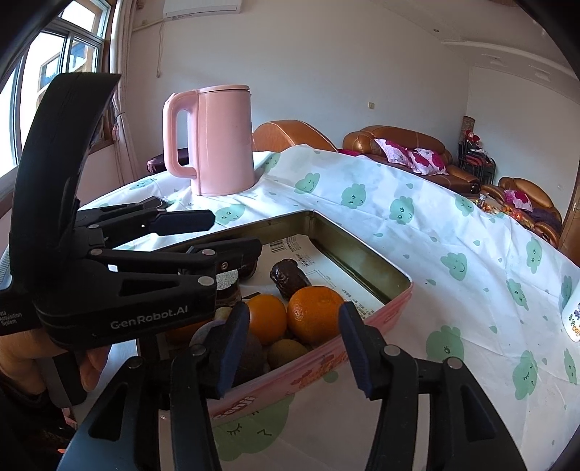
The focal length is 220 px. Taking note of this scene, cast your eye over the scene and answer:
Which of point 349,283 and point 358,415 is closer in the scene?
point 358,415

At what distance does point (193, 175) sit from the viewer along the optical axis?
378mm

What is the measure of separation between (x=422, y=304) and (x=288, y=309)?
142mm

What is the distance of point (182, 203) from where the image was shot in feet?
1.187

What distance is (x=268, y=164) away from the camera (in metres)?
0.472

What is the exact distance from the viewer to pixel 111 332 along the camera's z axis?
58mm

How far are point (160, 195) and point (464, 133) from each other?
4.724 metres

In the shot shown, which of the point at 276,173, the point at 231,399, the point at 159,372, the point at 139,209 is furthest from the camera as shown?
the point at 276,173

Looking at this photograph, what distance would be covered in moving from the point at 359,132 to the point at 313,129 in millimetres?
1468

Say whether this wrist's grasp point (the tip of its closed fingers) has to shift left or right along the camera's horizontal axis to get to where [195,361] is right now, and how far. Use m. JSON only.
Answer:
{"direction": "left", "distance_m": 0.036}

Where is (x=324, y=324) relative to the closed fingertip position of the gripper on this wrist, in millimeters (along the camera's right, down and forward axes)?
(21, 15, 15)

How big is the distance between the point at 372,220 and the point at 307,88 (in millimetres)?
2450

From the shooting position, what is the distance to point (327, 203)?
0.381m

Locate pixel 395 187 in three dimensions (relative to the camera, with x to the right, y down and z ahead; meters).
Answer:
(0.186, -0.114, 0.363)

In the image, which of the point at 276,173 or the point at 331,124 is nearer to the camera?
the point at 276,173

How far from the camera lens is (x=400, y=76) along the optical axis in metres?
2.156

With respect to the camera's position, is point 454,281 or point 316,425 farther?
point 454,281

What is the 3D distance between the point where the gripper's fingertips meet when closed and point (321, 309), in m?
0.027

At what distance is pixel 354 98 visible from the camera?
2.230 m

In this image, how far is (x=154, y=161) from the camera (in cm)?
150.7

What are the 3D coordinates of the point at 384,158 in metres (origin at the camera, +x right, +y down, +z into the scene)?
(1.013, -1.013, 2.179)

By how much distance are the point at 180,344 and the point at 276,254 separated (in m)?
0.141

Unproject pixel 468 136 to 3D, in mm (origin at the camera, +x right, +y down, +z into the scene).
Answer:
(3164, -2052, 2676)

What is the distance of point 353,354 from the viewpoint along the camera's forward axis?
3.34 inches

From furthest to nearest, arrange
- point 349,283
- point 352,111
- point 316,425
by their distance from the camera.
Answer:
point 352,111 > point 349,283 > point 316,425

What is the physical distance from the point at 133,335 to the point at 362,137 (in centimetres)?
275.6

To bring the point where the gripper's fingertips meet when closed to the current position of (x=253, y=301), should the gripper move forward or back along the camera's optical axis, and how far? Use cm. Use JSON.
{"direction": "forward", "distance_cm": 3.0}
